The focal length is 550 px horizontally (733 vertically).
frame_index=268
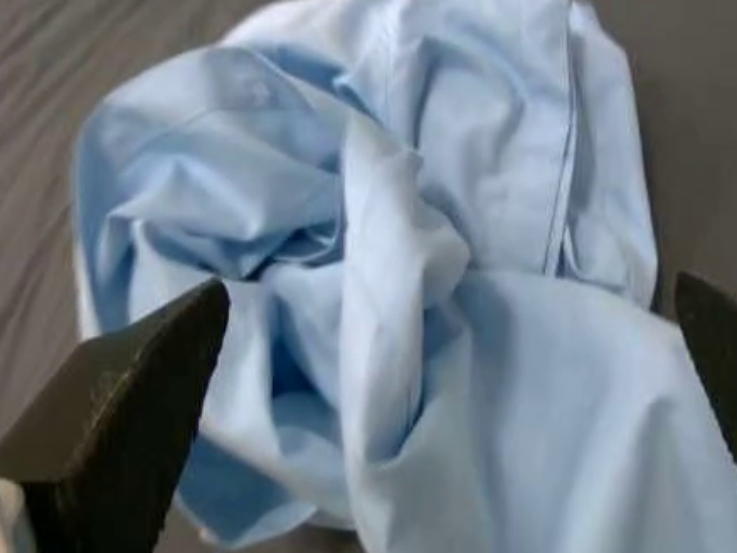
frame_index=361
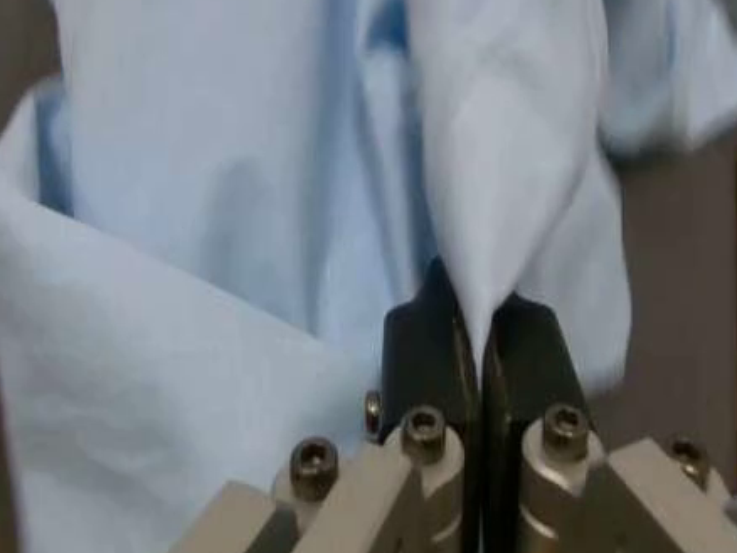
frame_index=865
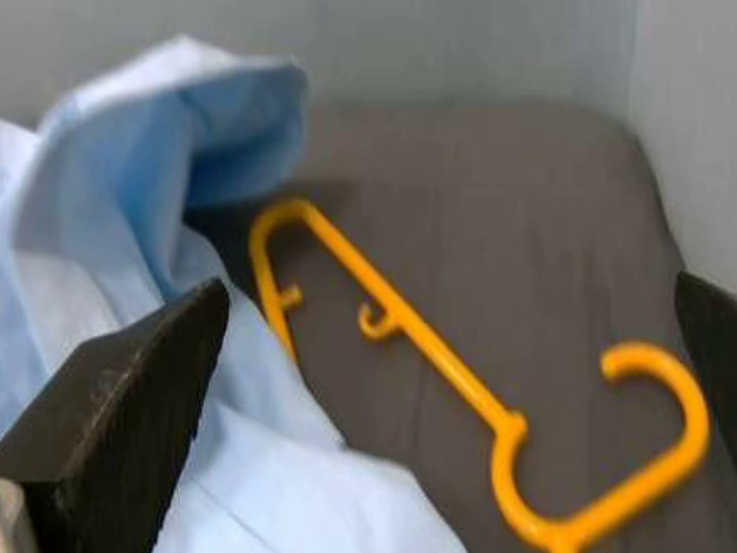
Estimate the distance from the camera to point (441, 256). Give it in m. 0.395 m or so.
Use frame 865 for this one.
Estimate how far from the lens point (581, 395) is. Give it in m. Its depth is about 0.310 m.
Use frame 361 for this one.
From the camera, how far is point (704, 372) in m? Depth: 0.259 m.
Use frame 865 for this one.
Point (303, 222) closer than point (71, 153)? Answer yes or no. No.
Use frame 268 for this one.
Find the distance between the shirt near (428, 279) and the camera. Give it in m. It's 0.182 m away.
